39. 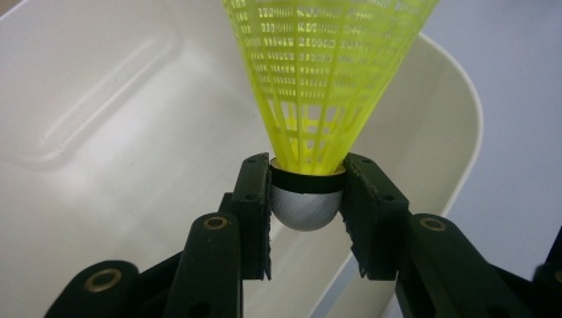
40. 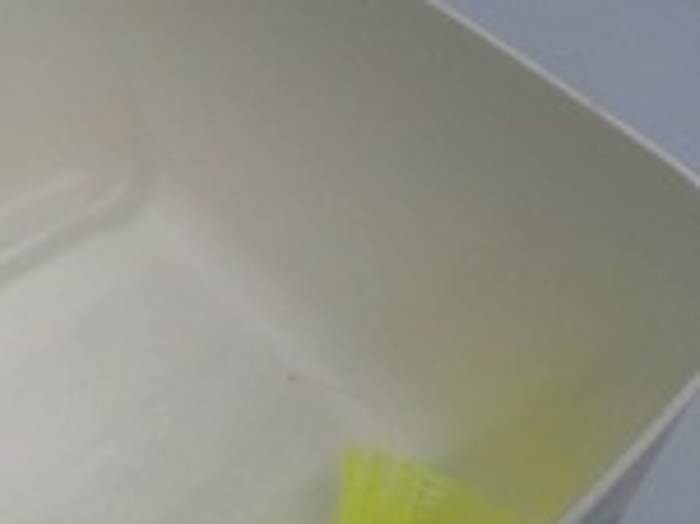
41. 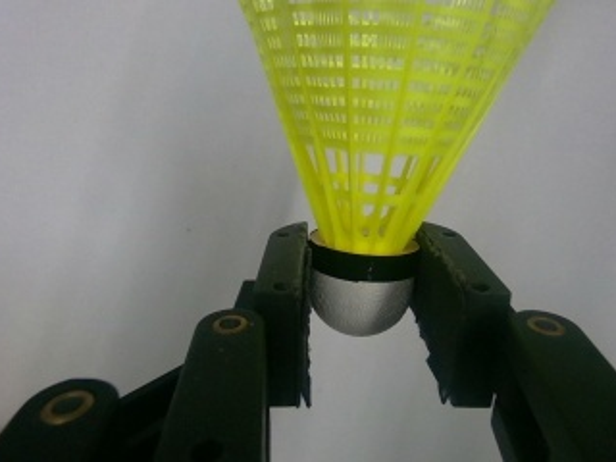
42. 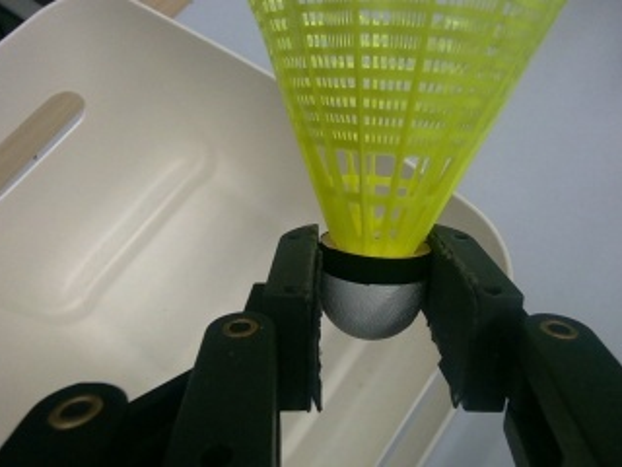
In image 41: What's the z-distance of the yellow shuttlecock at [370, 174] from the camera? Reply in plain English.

The yellow shuttlecock at [370, 174] lies at roughly 2.8 in from the camera.

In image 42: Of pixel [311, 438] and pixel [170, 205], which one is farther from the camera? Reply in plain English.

Out of pixel [170, 205] and pixel [311, 438], the one further from the camera is pixel [170, 205].

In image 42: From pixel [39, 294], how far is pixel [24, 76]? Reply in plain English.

The 3D distance between pixel [39, 294] and pixel [24, 76] comes to 5.7 in.

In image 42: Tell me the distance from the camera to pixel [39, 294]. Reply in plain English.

The distance from the camera to pixel [39, 294] is 11.7 in.

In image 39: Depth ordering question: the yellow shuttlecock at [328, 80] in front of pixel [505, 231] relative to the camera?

yep

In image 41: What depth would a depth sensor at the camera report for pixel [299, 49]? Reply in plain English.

Pixel [299, 49] is at a depth of 2.6 in.

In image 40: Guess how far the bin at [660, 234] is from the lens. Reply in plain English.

The depth of the bin at [660, 234] is 8.3 in.

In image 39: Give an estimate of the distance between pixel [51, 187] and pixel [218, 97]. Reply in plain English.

As the crow flies, pixel [51, 187] to pixel [218, 97] is 6.0 in.

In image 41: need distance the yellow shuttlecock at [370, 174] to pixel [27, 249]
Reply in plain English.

Measured point to point, the yellow shuttlecock at [370, 174] and pixel [27, 249] are 9.2 in apart.

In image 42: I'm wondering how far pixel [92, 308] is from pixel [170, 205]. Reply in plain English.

The straight-line distance between pixel [170, 205] and pixel [92, 308] is 3.6 in.

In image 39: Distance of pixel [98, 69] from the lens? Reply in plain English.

The distance between the camera and pixel [98, 69] comes out to 9.7 in.

